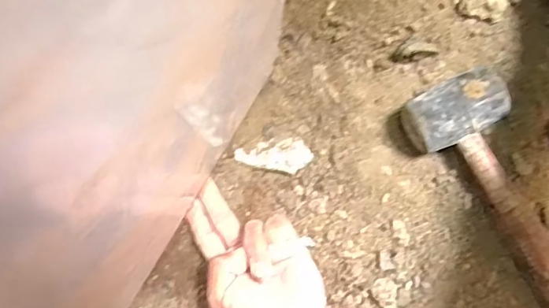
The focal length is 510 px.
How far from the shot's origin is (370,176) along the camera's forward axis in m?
0.519

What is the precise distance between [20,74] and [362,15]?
44.4 centimetres

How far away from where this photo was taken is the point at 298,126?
1.808 feet

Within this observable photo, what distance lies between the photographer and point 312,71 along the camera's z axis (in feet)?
1.797

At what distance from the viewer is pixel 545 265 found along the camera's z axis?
1.482 feet

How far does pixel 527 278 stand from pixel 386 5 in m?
0.305

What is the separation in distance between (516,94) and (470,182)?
10.0 centimetres

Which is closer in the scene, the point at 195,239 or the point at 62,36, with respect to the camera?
the point at 62,36

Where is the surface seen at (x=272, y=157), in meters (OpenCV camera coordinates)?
(-0.002, 0.004, 0.535)

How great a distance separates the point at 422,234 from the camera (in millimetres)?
507

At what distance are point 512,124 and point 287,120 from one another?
0.750 ft

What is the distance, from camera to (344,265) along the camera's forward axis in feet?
1.637

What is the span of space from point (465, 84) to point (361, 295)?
0.223 m

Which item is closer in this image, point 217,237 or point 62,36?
point 62,36

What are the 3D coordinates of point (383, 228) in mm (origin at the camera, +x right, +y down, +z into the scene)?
(109, 74, 508)

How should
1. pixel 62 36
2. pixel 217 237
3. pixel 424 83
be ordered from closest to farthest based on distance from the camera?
pixel 62 36 → pixel 217 237 → pixel 424 83

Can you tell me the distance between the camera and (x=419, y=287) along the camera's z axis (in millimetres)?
493

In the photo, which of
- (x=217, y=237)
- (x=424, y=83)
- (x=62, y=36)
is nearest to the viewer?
(x=62, y=36)

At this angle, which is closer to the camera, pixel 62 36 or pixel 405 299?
pixel 62 36

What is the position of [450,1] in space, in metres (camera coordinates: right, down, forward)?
(0.184, -0.160, 0.532)

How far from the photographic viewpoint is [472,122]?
468 millimetres

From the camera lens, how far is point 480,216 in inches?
19.89

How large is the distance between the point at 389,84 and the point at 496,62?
4.27 inches
